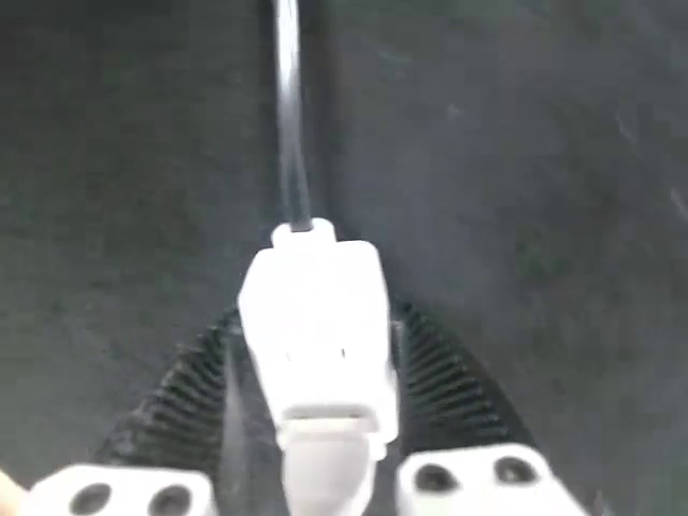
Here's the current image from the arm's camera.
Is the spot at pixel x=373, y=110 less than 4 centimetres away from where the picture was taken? No
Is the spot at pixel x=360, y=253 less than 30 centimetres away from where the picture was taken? Yes
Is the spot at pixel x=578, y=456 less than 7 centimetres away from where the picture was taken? No
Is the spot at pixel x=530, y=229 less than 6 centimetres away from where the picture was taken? No
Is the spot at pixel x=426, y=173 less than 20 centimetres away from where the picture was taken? Yes
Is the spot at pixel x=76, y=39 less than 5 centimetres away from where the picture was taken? No
